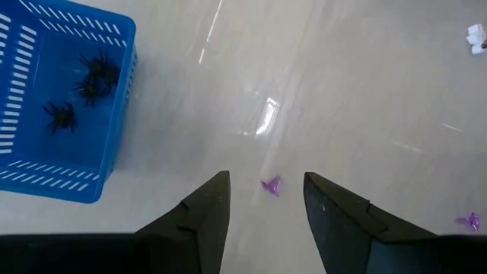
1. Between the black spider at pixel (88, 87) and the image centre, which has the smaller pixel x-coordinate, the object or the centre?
The object.
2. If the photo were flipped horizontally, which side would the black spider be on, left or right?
Right.
